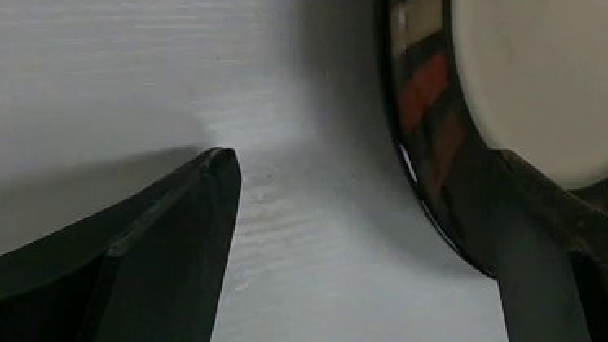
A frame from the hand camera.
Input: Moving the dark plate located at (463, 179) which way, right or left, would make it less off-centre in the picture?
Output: Left.
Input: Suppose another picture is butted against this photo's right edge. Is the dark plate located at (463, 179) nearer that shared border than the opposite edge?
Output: Yes.
